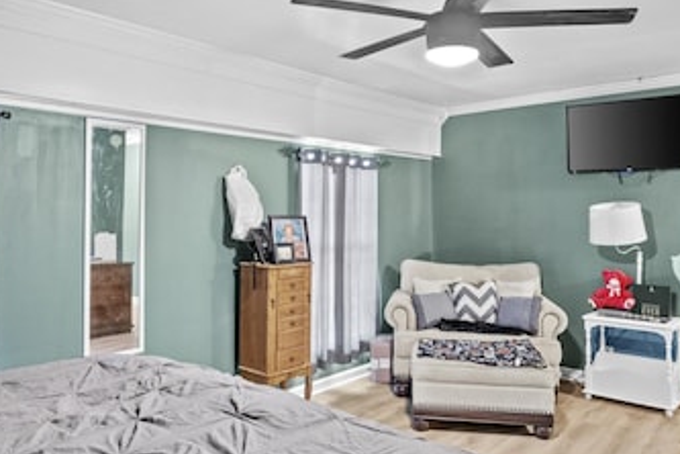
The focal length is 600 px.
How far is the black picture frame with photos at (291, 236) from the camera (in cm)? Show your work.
Endpoints: (288, 215), (288, 262)
Real span ≈ 33.4 cm
Apparent span = 262 − 215 = 47 px
Distance = focal length × real span / apparent span = 600 × 33.4 / 47 = 426.4 cm
